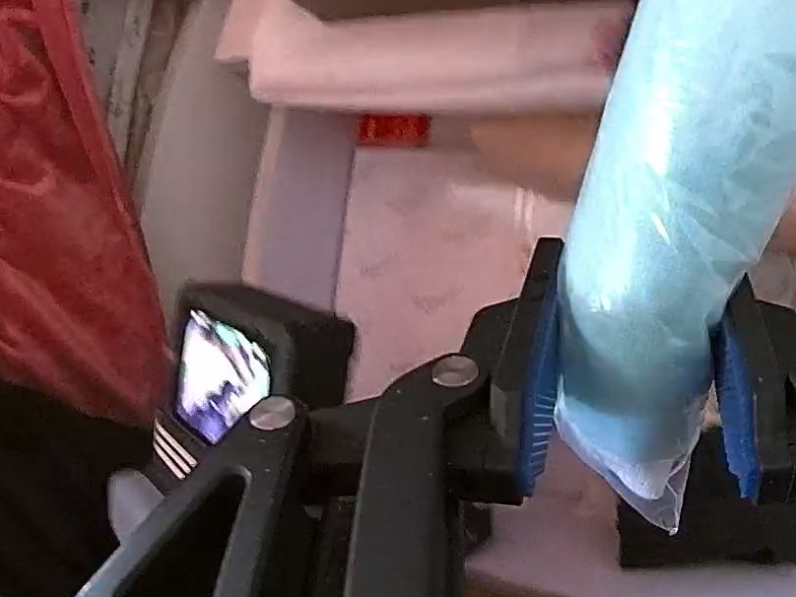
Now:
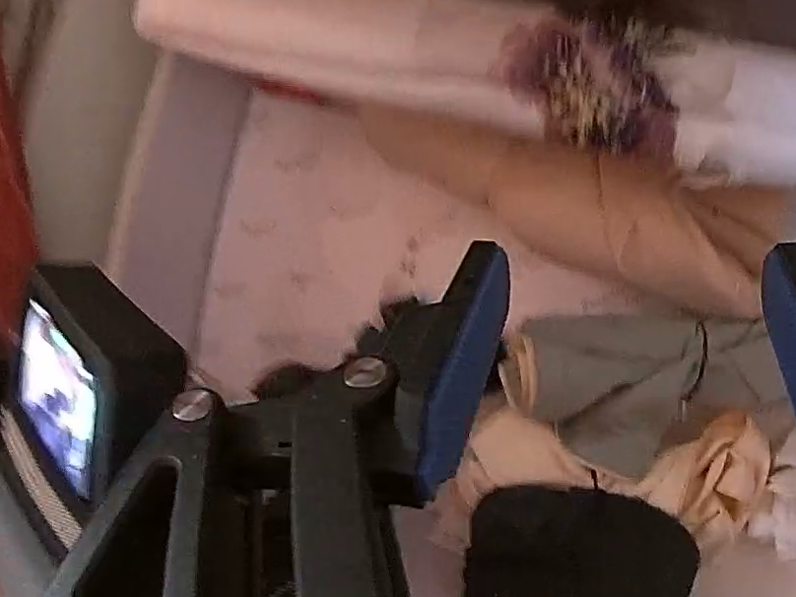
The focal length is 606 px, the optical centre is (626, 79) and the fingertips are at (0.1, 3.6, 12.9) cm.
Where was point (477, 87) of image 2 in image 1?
[574, 76]
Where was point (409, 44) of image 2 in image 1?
[511, 54]
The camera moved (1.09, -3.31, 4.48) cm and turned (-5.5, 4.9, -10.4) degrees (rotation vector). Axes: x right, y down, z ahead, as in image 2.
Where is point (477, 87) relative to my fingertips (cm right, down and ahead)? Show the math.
Same point in image 1: (574, 76)
Lens distortion: small
With the camera's turn undone = (574, 76) rotated by (5.5, -4.9, 10.4) degrees = (528, 3)
Shift in y = 3 − 87 = -84 px
Pixels from centre = 3 − 79 = -76 px
Depth = (focal length × move down − pixels from centre × move ahead) / shift = (606 × (-3.31) − (-76) × 4.48) / (-84) = (-2005.86 − (-340.48)) / (-84) = -1665.38 / (-84) = 19.8 cm
Right of the camera = (x − centre x) × depth / focal length = (477 − 626) × 19.8 / 606 = -4.9 cm
Down from the camera = (y − centre y) × depth / focal length = (87 − 79) × 19.8 / 606 = 0.3 cm
Offset = (right, down, depth) − fingertips = (-4.9, 0.3, 19.8) − (0.1, 3.6, 12.9) = (-5.0, -3.3, 6.9) cm
Would closing now pinch that exact spot? no
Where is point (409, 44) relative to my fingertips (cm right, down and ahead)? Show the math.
Same point in image 1: (511, 54)
Lens distortion: small
With the camera's turn undone = (511, 54) rotated by (5.5, -4.9, 10.4) degrees = (467, -31)
Shift in y = -31 − 44 = -75 px
Pixels from centre = -31 − 79 = -110 px
Depth = (focal length × move down − pixels from centre × move ahead) / shift = (606 × (-3.31) − (-110) × 4.48) / (-75) = (-2005.86 − (-492.8)) / (-75) = -1513.06 / (-75) = 20.2 cm
Right of the camera ≈ -7.6 cm
Down from the camera ≈ -1.2 cm
Offset = (right, down, depth) − fingertips = (-7.6, -1.2, 20.2) − (0.1, 3.6, 12.9) = (-7.7, -4.8, 7.3) cm
Would closing now pinch that exact spot? no
